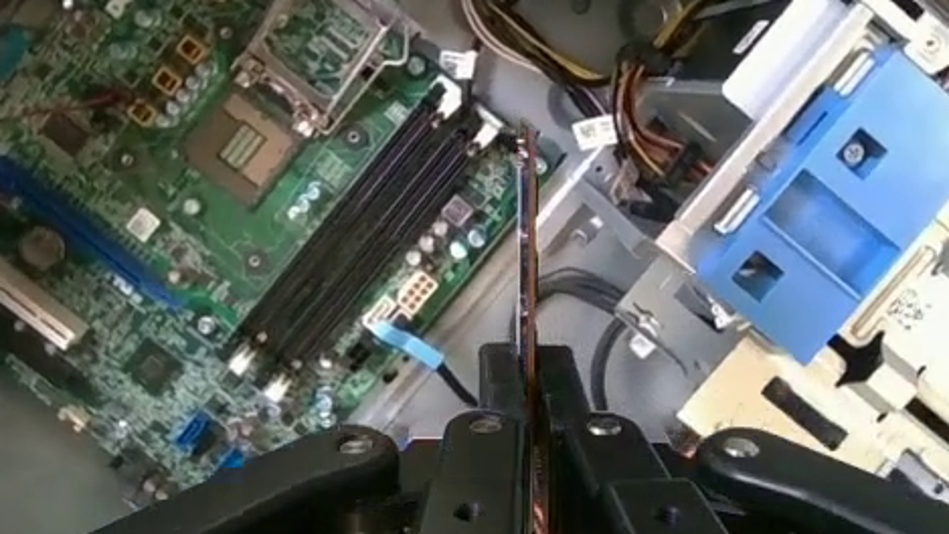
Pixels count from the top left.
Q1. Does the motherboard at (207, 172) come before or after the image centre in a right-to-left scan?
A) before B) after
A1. B

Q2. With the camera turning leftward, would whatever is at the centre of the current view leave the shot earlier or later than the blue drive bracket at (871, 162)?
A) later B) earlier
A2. A

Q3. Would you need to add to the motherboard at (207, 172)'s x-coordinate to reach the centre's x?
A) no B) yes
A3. B

